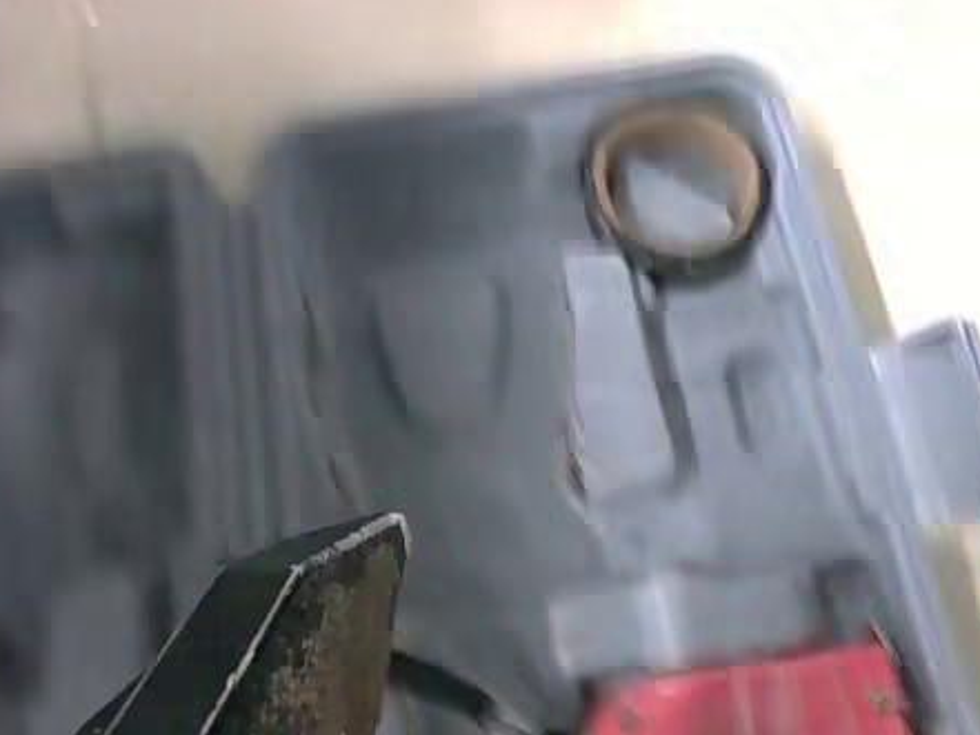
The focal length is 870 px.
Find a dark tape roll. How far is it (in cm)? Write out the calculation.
Pixel: (696, 132)
Endpoints: (611, 122), (741, 252)
Size in pixels = √((741 − 611)² + (252 − 122)²) = 184 px
Physical size ≈ 4.2 cm
Distance from the camera = focal length × physical size / size in pixels = 870 × 4.2 / 184 = 19.9 cm
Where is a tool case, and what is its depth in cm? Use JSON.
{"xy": [183, 378], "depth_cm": 17.9}
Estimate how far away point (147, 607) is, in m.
0.17
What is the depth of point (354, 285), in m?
0.19
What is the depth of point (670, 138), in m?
0.20
